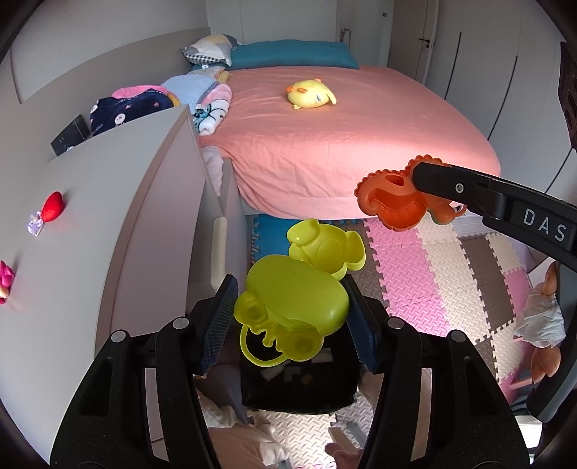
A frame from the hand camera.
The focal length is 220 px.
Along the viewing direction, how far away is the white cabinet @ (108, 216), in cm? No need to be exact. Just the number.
17

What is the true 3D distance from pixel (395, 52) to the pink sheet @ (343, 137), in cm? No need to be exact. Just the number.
280

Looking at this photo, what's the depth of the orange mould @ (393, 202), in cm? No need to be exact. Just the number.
14

